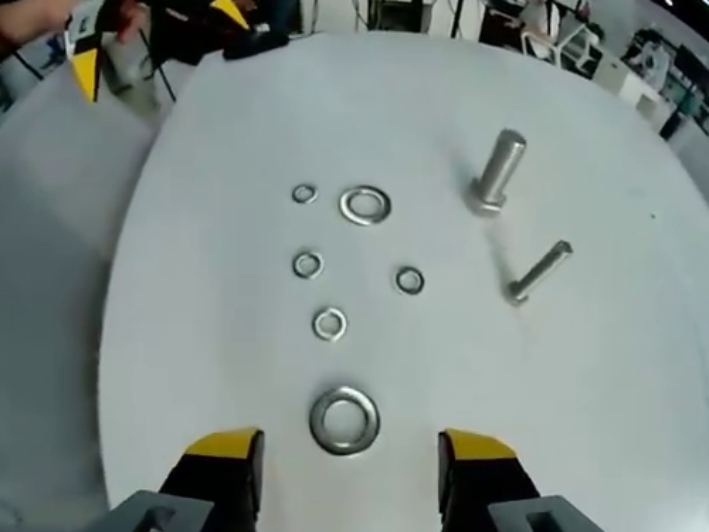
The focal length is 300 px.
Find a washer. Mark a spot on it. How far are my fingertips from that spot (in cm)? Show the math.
Where the fingertips would meet: at (344, 441), depth ≈ 12.5 cm
Washer: at (346, 395), depth ≈ 14.7 cm
Ahead = object depth - fingertip depth = 14.7 - 12.5 = 2.2 cm
Right of the fingertips ≈ 0.2 cm
Down from the fingertips ≈ -1.6 cm
Distance = sqrt(ahead^2 + right^2 + down^2) = sqrt(2.2^2 + 0.2^2 + (-1.6)^2) = 2.7 cm
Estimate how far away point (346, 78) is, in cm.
28.0
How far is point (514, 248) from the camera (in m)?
0.181
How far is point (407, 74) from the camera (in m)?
0.289
